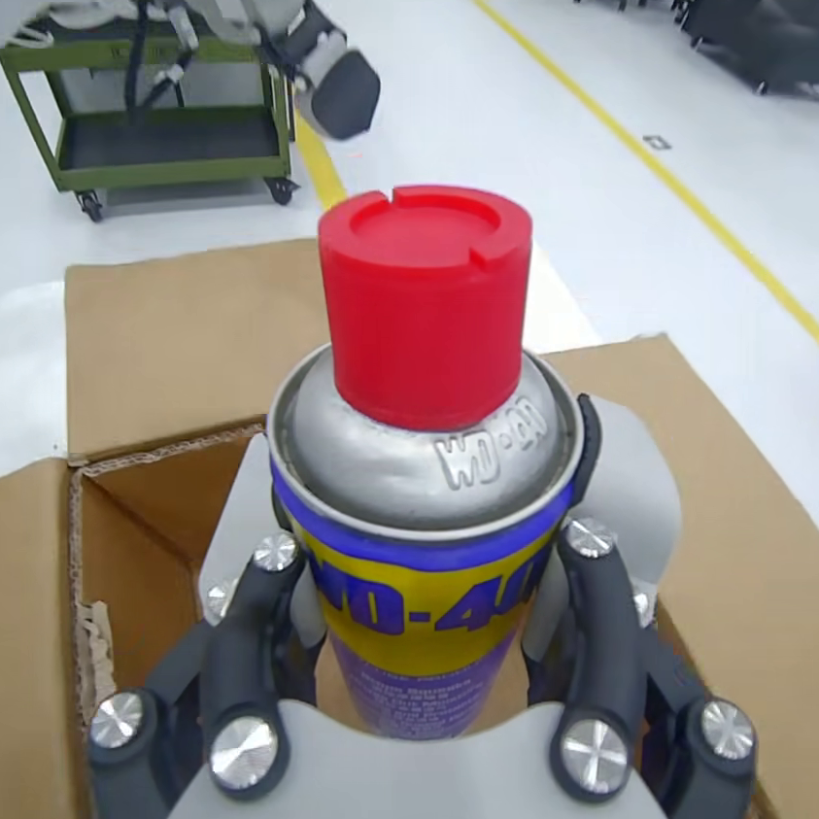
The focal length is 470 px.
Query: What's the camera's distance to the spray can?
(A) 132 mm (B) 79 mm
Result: B
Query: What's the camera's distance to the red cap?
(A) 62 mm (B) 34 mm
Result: A
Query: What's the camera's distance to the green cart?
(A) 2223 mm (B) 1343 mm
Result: B
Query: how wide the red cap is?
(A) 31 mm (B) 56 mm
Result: A
